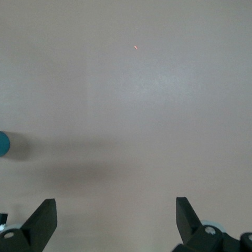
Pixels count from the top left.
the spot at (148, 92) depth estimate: 580 millimeters
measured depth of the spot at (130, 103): 583 millimeters
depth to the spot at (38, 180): 603 millimeters
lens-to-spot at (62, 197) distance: 609 millimeters
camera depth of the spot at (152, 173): 605 millimeters
